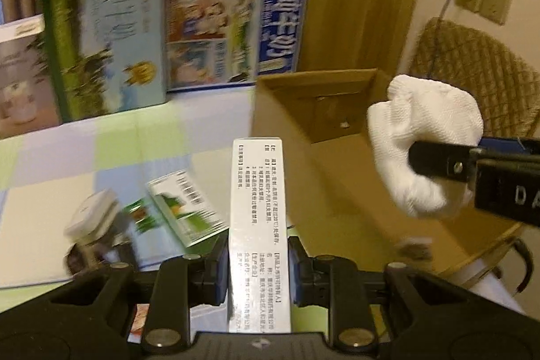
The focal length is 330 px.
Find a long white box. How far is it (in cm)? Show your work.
Position in the image: (257, 201)
Edges: (228, 236), (287, 235)
Apparent span = sqrt((287 - 228)**2 + (236 - 235)**2) = 59 px
Real span ~ 2.5 cm
Distance = focal length * real span / apparent span = 330 * 2.5 / 59 = 14.0 cm
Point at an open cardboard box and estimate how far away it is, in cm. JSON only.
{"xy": [313, 112], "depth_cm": 50.8}
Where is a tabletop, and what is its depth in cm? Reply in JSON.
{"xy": [3, 191], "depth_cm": 38.9}
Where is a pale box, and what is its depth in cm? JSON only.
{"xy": [16, 80], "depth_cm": 43.3}
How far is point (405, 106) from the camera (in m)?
0.17
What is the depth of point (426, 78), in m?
0.84
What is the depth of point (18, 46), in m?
0.40
